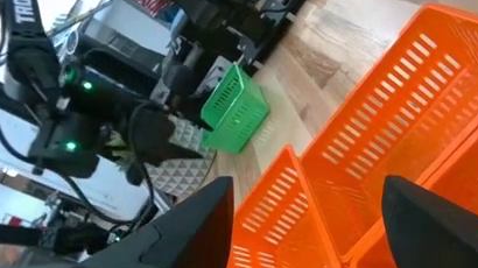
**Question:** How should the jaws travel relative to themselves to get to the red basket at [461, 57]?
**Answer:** Shift 5.0 inches to the right, 0.2 inches up and 7.4 inches forward.

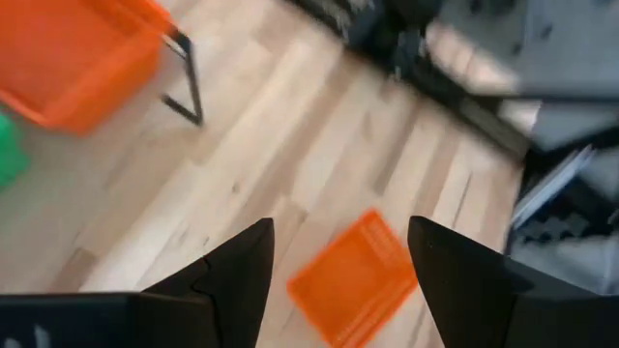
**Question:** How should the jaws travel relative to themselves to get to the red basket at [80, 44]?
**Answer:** Shift 8.1 inches to the left, 2.8 inches up and 7.2 inches forward.

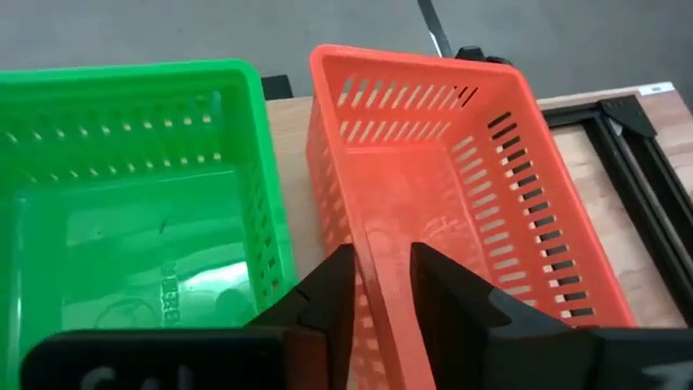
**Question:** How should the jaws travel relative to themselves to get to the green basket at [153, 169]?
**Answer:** Shift 4.3 inches to the left, 0.4 inches up and 2.8 inches forward.

